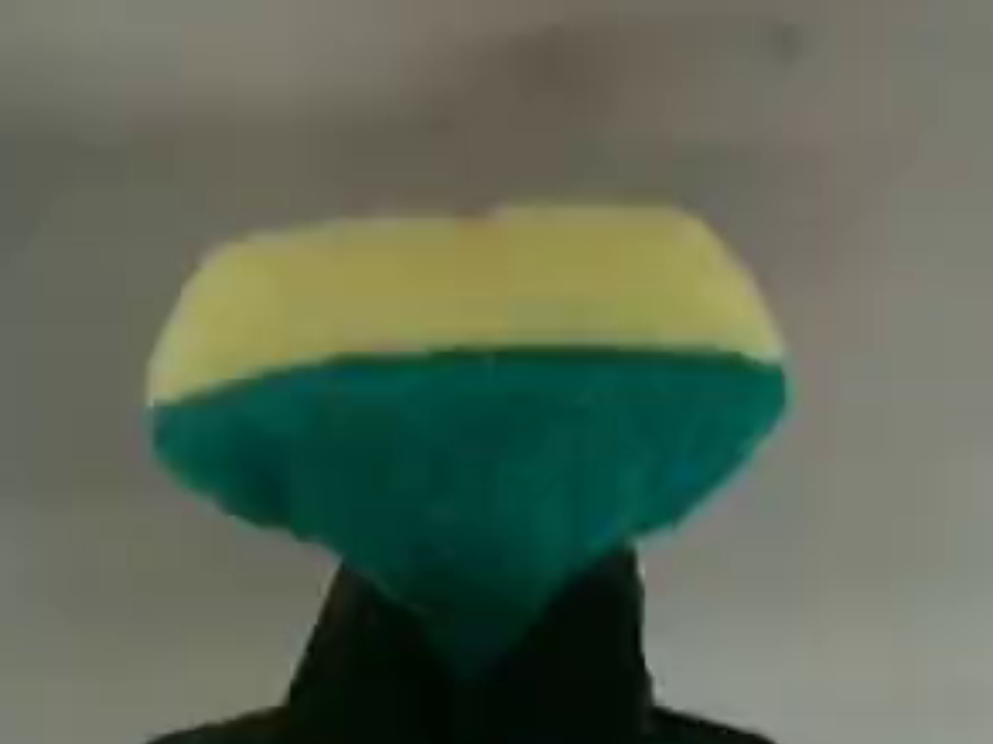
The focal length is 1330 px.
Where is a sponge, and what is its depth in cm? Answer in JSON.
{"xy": [482, 401], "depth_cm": 13.2}
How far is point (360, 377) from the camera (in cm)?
13.4
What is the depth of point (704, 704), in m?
0.327
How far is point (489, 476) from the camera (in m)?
0.132
